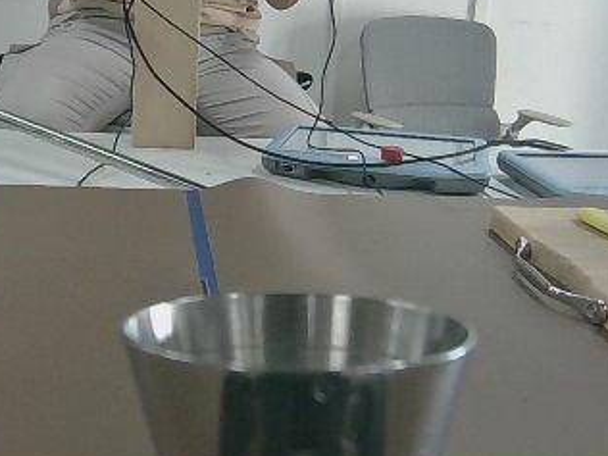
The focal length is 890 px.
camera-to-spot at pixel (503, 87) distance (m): 2.791
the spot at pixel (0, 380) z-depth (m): 0.389
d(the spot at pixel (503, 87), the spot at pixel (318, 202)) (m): 2.216
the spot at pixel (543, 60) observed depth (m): 2.786
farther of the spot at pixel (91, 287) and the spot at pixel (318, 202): spot at pixel (318, 202)
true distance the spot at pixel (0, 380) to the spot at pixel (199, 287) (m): 0.147
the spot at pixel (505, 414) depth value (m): 0.402
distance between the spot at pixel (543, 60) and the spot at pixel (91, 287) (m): 2.500
